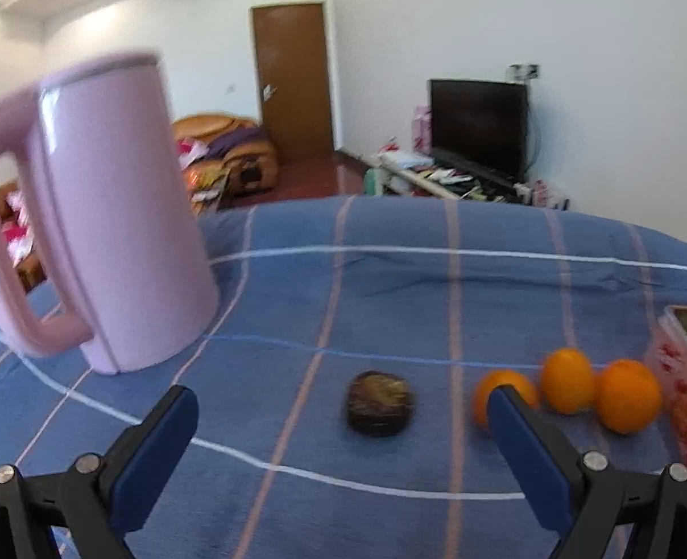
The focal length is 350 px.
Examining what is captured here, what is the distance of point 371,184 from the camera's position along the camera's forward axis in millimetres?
2548

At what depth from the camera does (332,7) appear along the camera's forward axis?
3.219 meters

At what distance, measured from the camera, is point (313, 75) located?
364.2cm

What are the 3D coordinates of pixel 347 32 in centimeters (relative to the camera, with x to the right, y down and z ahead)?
(5.0, -263.4, 303.3)

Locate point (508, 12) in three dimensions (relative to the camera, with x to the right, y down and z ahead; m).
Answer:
(0.793, -1.292, 1.170)

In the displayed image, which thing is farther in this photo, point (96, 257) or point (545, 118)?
point (545, 118)

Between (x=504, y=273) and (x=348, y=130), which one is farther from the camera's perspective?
(x=348, y=130)

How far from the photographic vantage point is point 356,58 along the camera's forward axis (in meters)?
3.032

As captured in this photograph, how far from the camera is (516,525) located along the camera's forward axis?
0.115m

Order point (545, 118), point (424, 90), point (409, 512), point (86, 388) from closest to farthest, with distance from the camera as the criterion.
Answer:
point (409, 512) < point (86, 388) < point (545, 118) < point (424, 90)

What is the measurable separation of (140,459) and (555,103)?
1646 mm

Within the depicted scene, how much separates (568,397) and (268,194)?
3107mm

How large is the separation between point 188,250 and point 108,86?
13.4 centimetres

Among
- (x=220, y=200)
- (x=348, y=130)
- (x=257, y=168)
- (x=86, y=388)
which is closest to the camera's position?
(x=86, y=388)

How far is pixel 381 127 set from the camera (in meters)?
2.883

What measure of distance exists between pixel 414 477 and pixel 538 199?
1369mm

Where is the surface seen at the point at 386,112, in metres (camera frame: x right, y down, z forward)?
(0.367, -1.428, 2.725)

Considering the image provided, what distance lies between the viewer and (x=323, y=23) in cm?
335.0

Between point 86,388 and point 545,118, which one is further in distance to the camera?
point 545,118

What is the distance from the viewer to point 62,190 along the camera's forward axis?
5.88 inches

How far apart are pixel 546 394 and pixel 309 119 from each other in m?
4.253

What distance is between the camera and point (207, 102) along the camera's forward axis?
3397 millimetres

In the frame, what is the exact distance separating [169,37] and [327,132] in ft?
7.623
